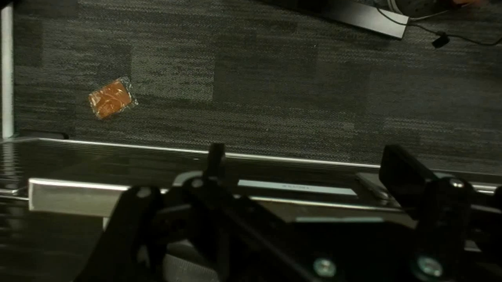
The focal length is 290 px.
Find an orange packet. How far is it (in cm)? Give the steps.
Pixel: (111, 98)
Opposite edges: (91, 108), (131, 89)
Apparent size = sqrt((131 - 91)**2 + (108 - 89)**2) = 44 px
Real size ~ 16.2 cm
Distance from the camera = focal length * real size / apparent size = 290 * 16.2 / 44 = 106.8 cm
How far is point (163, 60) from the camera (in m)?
1.006
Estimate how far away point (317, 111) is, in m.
1.005
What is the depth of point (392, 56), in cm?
98.7
